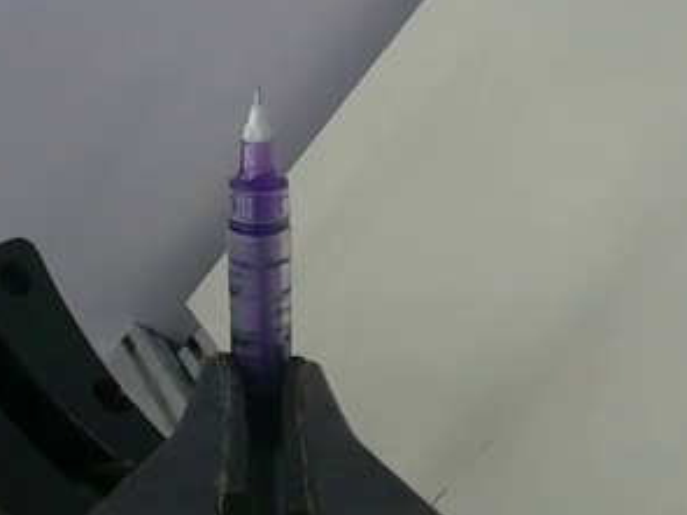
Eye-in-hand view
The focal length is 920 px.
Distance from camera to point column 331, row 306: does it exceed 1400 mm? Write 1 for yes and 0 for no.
0

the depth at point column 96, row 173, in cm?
62.2 cm

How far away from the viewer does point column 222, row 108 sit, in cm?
64.8 cm

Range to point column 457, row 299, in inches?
19.5 in

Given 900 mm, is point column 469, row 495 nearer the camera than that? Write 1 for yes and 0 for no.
1

